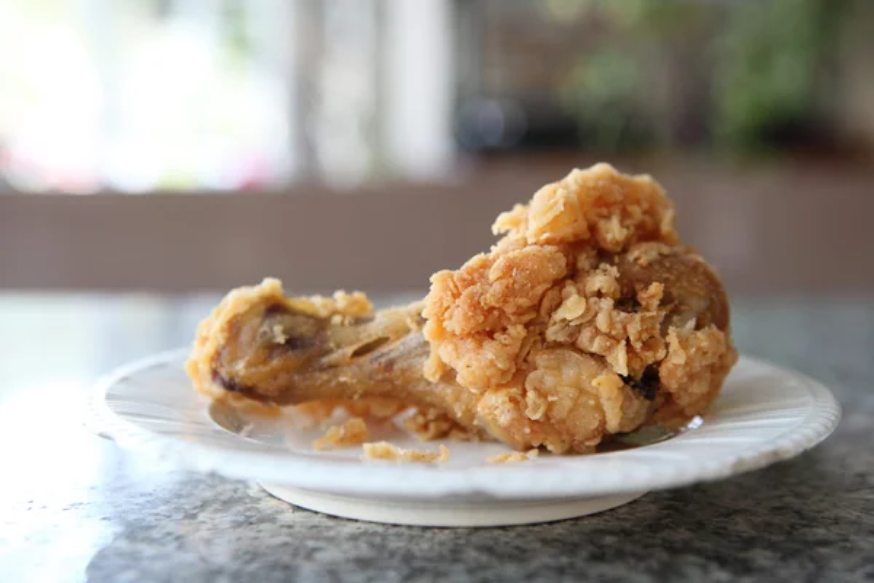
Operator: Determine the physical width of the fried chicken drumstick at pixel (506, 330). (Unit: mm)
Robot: Approx. 53 mm.
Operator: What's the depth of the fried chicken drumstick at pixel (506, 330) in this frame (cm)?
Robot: Approx. 33.5 cm.
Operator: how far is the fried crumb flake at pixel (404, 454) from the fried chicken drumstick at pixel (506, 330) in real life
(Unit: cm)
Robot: Approx. 3.6 cm.
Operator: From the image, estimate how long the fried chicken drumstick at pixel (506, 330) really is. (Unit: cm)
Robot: Approx. 12.6 cm.
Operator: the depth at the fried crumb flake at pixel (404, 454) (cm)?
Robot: Approx. 33.0 cm.
